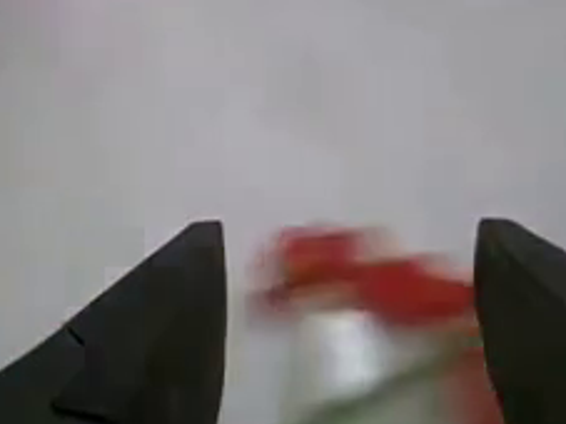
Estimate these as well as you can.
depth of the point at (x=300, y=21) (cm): 27
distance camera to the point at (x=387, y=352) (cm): 23
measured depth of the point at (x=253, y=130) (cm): 26
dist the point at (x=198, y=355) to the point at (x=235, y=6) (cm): 21
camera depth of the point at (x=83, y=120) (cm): 25
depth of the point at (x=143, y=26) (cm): 27
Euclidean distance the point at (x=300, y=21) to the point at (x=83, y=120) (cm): 8
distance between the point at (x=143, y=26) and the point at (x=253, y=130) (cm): 5
